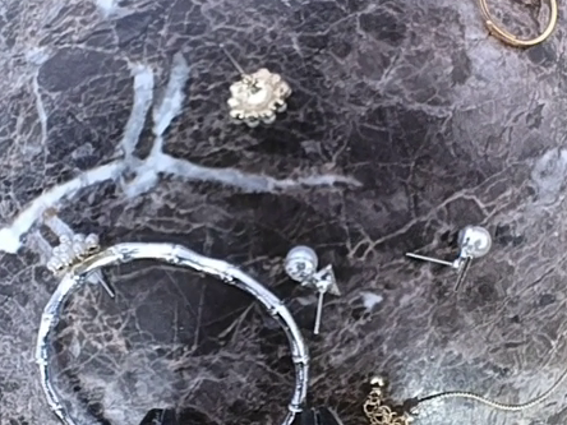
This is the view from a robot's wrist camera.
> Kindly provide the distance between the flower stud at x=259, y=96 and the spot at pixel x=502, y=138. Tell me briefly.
Looks like 5.7 centimeters.
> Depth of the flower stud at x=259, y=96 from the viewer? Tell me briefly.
Close to 8.9 centimeters.
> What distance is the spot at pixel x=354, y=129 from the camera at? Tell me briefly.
About 9.5 centimeters.
